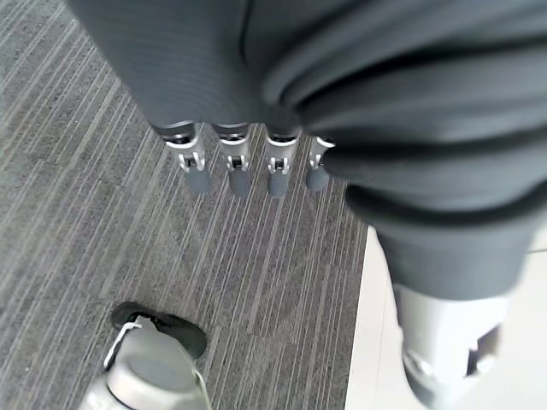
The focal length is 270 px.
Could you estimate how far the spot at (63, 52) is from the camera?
60.8 cm
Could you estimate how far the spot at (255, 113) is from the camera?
7.8 cm
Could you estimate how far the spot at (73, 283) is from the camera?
50.3 cm
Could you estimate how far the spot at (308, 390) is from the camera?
59.1 cm
